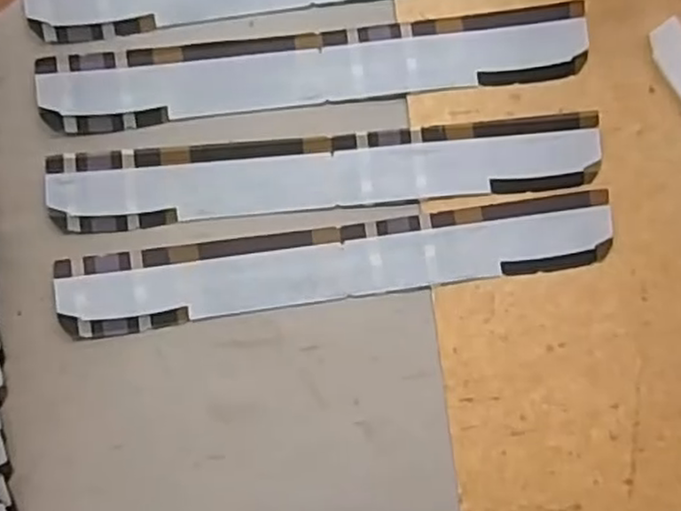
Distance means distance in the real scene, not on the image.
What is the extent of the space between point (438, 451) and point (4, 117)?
25.4 centimetres

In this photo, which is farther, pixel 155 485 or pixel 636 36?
pixel 636 36

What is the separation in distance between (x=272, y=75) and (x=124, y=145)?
0.254ft

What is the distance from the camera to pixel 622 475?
1.130ft

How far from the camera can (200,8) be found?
34.0 cm

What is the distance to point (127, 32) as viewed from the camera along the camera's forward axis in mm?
336

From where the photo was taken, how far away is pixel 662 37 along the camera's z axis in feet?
1.174

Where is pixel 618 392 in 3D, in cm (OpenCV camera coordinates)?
(13.6, 6.7, 34.7)

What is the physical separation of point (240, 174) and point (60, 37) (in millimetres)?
104

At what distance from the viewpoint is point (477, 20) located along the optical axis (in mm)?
351

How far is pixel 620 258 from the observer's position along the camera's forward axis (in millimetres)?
352

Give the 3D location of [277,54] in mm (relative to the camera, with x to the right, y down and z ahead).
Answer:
(-30, -97, 342)

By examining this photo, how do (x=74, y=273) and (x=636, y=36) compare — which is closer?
(x=74, y=273)

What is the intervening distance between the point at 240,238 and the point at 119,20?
11.7cm

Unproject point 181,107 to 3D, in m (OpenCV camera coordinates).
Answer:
(-0.075, -0.070, 0.336)

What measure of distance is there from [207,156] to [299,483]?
15.9 centimetres

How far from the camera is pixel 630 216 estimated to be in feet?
1.158

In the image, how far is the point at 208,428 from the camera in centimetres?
32.9

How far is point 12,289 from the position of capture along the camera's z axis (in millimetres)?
321

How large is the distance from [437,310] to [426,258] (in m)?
0.026
